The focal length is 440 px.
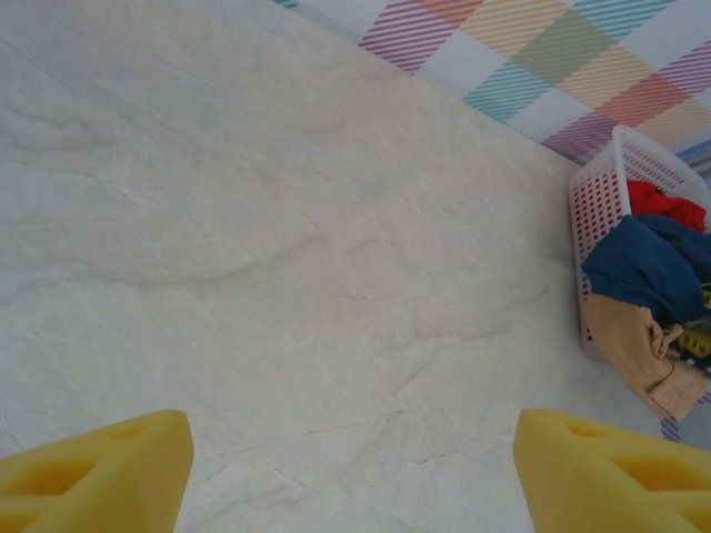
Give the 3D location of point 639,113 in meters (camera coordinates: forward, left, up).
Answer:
(0.634, -0.427, 0.227)

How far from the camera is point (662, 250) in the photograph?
19.29 inches

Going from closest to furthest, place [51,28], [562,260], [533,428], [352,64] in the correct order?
[533,428]
[51,28]
[352,64]
[562,260]

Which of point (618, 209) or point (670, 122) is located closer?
point (618, 209)

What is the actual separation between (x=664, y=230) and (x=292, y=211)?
47.2 centimetres

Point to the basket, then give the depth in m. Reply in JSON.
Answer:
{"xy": [594, 217], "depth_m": 0.605}

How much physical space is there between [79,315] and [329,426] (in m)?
0.218

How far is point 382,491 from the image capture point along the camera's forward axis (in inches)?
15.40

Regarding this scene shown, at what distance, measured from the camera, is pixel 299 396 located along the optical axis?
376mm

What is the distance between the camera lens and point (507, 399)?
49.8 centimetres

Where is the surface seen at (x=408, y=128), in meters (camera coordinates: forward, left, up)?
(0.538, -0.073, 0.173)

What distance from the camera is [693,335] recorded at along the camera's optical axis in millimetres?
477

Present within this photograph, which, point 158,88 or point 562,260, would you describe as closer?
point 158,88

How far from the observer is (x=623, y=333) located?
501mm

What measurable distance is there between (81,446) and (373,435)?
14.06 inches

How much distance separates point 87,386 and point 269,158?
250mm

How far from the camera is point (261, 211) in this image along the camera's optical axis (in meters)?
0.406

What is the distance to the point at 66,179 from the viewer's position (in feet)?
1.080
